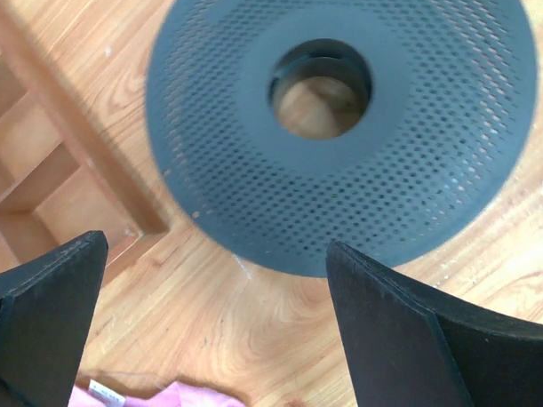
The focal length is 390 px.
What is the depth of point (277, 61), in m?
0.209
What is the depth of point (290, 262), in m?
0.201
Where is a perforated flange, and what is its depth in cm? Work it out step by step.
Pixel: (380, 188)
Opposite edges: (148, 128), (529, 128)
Apparent size = 529 − 148 = 381 px
Physical size ≈ 19.1 cm
Depth = focal length × physical size / apparent size = 390 × 19.1 / 381 = 19.6 cm
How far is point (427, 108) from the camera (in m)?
0.189
